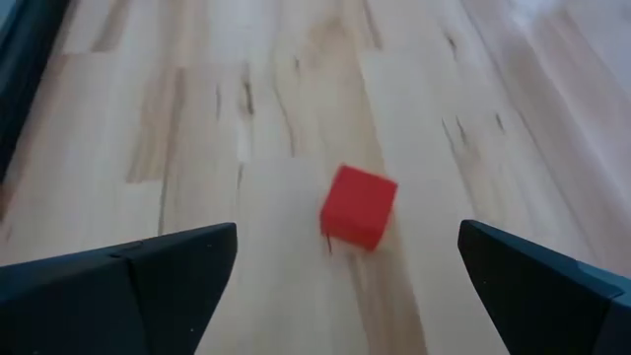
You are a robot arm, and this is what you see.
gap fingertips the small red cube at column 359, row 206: 4.6 cm
